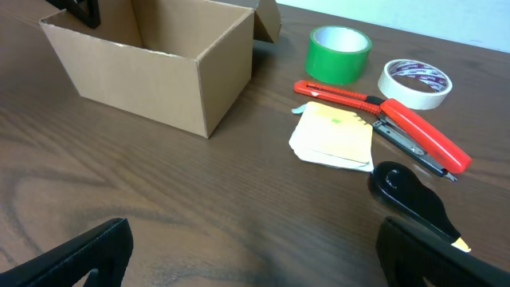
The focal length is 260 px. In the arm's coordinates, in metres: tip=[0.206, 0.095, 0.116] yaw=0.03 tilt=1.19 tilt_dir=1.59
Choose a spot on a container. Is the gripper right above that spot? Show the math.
Container: pixel (160, 67)
Where the gripper would land: below the picture
Error right in the picture: about -0.087 m
Error up in the picture: about 0.177 m
Picture right, in the arm's axes = (cos(yaw), sin(yaw)) = (cos(0.03), sin(0.03)) = (1.000, 0.030)
Picture up, in the arm's axes = (-sin(yaw), cos(yaw)) = (-0.030, 1.000)
Move = error right * picture right + error up * picture up = -0.087 * (1.000, 0.030) + 0.177 * (-0.030, 1.000) = (-0.092, 0.174) m
Target = tip + move = (0.206, 0.095) + (-0.092, 0.174) = (0.114, 0.269) m
Length of the move = sqrt((-0.092)^2 + 0.174^2) = 0.197 m
Lined up (within 0.02 m)? 0.197 >= 0.02, so no
